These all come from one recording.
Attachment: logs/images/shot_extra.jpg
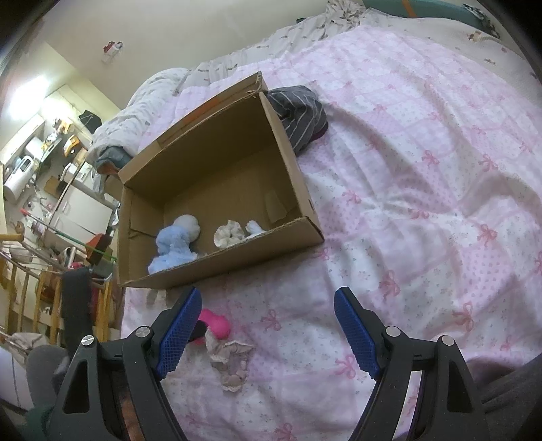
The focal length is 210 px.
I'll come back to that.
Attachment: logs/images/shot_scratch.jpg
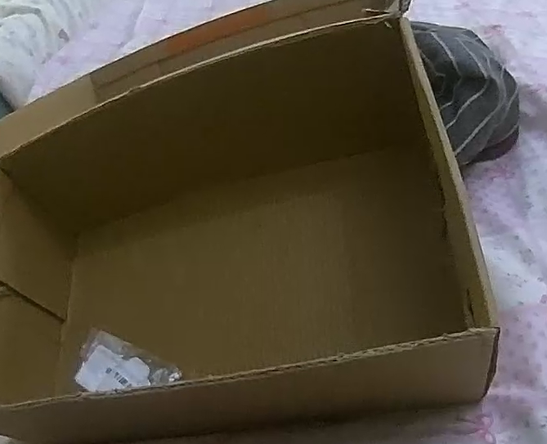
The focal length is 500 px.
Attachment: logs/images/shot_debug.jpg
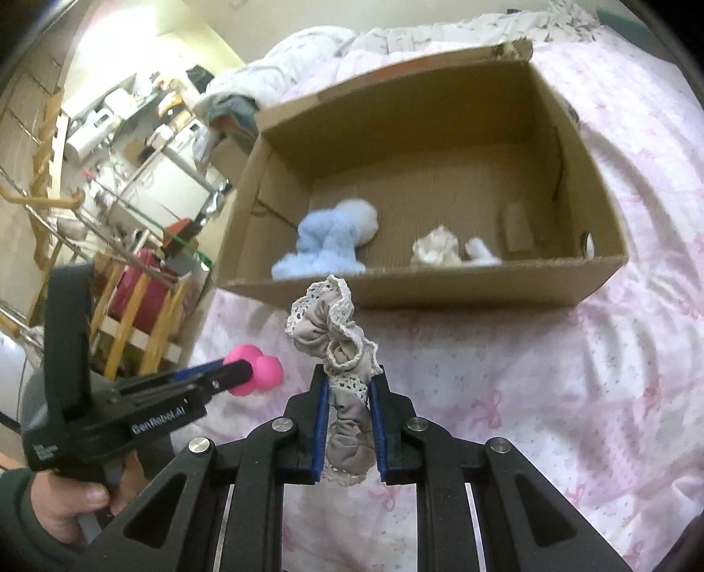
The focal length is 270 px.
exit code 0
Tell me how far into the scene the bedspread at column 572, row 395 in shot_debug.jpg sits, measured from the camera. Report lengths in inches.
Roughly 4.6 inches

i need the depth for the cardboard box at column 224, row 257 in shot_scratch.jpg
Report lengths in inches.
Roughly 12.9 inches

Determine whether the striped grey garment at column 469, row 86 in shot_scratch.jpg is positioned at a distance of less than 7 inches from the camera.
No

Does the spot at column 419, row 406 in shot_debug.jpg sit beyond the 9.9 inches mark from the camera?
No

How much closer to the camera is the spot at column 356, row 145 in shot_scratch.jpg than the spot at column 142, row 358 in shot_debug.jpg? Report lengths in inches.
35.2 inches

